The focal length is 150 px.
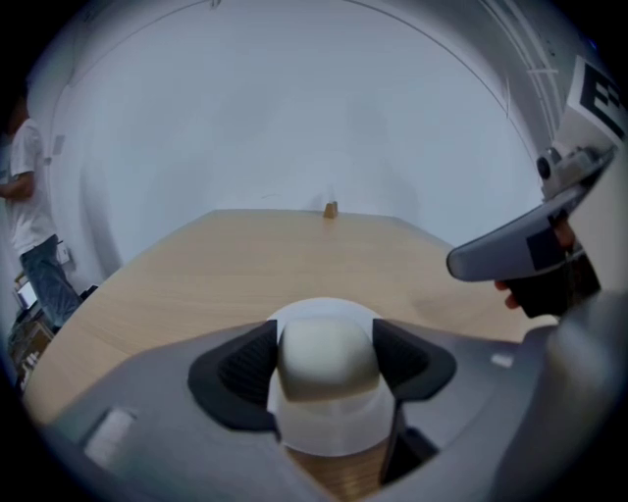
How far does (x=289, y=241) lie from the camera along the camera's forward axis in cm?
35.5

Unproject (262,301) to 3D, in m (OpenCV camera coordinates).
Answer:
(-0.074, 0.069, 0.186)

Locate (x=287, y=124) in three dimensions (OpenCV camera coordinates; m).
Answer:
(-0.122, -0.519, 0.493)

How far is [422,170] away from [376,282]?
0.81 meters

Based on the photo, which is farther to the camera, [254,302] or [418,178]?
[418,178]

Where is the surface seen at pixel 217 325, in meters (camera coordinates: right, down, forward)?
(-0.118, 0.088, 0.144)

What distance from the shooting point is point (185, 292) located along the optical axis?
175 mm

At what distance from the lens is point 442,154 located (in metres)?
0.62

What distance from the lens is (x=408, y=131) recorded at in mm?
560

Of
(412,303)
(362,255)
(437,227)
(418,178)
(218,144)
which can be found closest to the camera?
(412,303)

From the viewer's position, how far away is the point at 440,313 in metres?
0.18

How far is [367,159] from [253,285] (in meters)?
0.70

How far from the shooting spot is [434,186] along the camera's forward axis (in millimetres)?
710

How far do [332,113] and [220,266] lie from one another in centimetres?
70.6

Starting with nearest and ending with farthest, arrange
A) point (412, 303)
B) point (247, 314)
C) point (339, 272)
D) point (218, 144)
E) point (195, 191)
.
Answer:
point (247, 314), point (412, 303), point (339, 272), point (218, 144), point (195, 191)

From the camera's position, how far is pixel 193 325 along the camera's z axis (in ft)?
0.44

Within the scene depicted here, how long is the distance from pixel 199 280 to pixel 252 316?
0.12 meters

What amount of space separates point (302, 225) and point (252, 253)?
215mm

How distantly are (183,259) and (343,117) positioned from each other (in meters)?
0.76

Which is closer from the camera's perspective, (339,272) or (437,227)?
(339,272)

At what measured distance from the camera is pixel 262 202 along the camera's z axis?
62.6cm

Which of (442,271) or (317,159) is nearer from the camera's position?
(442,271)

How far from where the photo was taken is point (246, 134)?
482 mm
